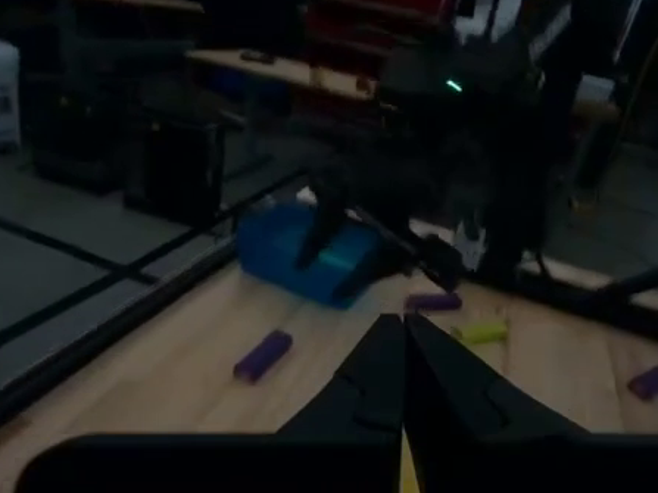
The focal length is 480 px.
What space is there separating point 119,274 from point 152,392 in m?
1.812

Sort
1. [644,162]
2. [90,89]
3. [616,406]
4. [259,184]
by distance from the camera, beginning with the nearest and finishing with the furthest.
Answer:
[616,406] → [90,89] → [259,184] → [644,162]

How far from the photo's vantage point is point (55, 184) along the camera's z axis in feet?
9.196

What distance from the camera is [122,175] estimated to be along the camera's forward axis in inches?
108.74

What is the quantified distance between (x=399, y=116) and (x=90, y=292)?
6.162 feet

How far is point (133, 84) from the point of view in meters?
3.539

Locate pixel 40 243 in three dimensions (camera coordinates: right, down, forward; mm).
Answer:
(-1299, -12, 2226)

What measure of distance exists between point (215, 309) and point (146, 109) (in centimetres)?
224.7

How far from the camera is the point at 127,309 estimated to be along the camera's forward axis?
52.4 centimetres

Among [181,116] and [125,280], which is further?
[181,116]

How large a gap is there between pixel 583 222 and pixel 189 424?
12.483 ft

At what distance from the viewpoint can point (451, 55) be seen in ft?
1.234

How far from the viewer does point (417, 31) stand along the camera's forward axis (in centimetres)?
352.4

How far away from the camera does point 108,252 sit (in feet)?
7.383

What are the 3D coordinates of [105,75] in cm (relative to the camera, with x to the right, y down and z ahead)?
(-151.8, -116.2, 335.1)

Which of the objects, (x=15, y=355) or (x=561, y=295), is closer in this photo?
(x=561, y=295)

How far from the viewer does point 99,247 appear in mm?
2266
